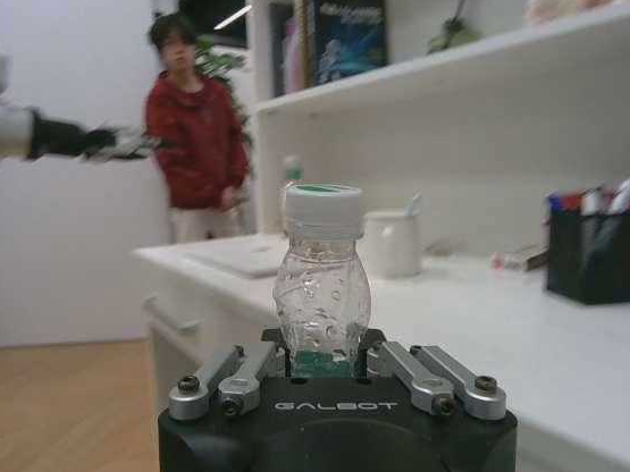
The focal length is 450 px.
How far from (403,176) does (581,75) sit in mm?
409

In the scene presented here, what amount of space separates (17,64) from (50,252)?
3.100 ft

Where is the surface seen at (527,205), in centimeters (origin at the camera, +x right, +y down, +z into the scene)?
(39.4, -5.6, 83.6)

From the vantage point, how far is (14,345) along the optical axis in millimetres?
2239

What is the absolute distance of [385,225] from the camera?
69.6 centimetres

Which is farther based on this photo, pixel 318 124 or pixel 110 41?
pixel 110 41

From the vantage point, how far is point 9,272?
2.183m

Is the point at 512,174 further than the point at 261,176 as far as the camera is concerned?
No

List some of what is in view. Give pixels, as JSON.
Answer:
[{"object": "clear water bottle", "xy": [322, 296]}]

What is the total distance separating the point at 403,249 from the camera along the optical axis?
697 mm

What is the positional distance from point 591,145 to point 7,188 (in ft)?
7.912

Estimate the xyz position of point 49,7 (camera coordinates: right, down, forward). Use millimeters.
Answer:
(-1273, -1099, 2066)

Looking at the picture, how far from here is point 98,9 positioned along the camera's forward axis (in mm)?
2118

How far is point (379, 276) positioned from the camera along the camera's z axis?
703mm

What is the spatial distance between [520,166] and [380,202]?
37.1 centimetres

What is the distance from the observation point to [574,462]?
10.58 inches

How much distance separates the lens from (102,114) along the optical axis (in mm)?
2227

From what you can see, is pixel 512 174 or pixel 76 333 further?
pixel 76 333
